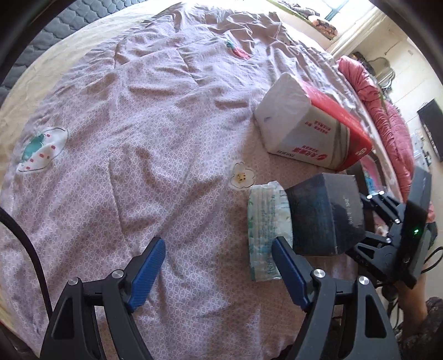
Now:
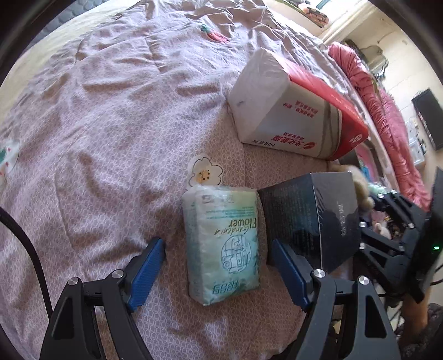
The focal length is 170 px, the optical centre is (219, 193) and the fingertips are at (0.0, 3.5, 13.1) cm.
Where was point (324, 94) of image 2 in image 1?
[336, 115]
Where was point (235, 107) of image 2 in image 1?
[262, 122]
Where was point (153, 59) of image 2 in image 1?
[189, 71]
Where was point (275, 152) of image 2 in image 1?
[294, 162]
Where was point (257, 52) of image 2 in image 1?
[282, 76]
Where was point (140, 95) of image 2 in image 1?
[185, 103]
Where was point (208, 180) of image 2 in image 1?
[244, 181]
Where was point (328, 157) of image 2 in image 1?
[337, 168]
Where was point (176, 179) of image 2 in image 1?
[224, 174]
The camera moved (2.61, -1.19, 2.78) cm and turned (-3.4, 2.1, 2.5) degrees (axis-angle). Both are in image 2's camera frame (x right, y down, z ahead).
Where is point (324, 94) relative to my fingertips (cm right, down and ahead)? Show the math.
Match in image 1: (336, 115)
Lens distortion: too large to triangulate
Depth by eye ≈ 11.4 cm
Right of the camera ≈ 9.5 cm
Down from the camera ≈ -9.0 cm
Offset = (right, down, depth) − fingertips = (9.5, -9.0, 11.4) − (0.0, 3.5, 13.1) = (9.5, -12.5, -1.7) cm
Between the fingers? no
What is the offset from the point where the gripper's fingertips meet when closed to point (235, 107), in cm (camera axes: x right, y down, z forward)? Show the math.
Match in image 1: (262, 122)
Lens distortion: too large to triangulate
Depth by eye ≈ 16.6 cm
Right of the camera ≈ 1.7 cm
Down from the camera ≈ -9.2 cm
Offset = (right, down, depth) − fingertips = (1.7, -9.2, 16.6) − (0.0, 3.5, 13.1) = (1.7, -12.7, 3.5) cm
Between the fingers? no
